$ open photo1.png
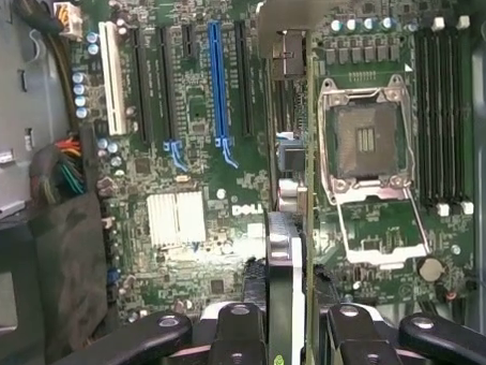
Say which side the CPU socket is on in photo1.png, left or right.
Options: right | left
right
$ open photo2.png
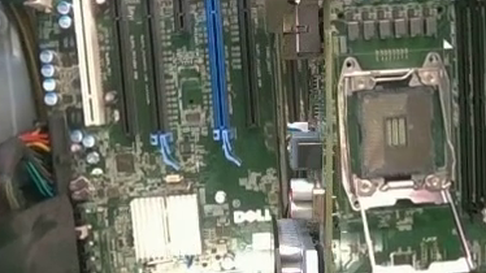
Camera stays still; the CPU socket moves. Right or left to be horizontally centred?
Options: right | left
left
